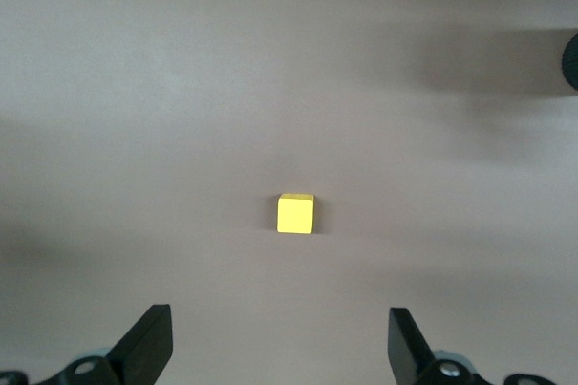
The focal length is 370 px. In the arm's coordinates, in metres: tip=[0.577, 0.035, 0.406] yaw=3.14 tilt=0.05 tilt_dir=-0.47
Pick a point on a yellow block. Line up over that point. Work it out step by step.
Yellow block: pixel (296, 206)
Spot straight below the gripper: (310, 200)
Offset right in the image ~ -0.019 m
Offset up in the image ~ -0.008 m
Image right, in the arm's axes = (cos(yaw), sin(yaw)) = (cos(3.14), sin(3.14)) = (-1.000, 0.002)
Image up, in the arm's axes = (-sin(yaw), cos(yaw)) = (-0.002, -1.000)
Move = offset right * image right + offset up * image up = -0.019 * (-1.000, 0.002) + (-0.008) * (-0.002, -1.000) = (0.019, 0.008) m
Goal = tip + move = (0.577, 0.035) + (0.019, 0.008) = (0.596, 0.043) m
Distance to move = sqrt(0.019**2 + 0.008**2) = 0.021 m
Lined up before the move (within 0.02 m)? 0.021 >= 0.02, so no
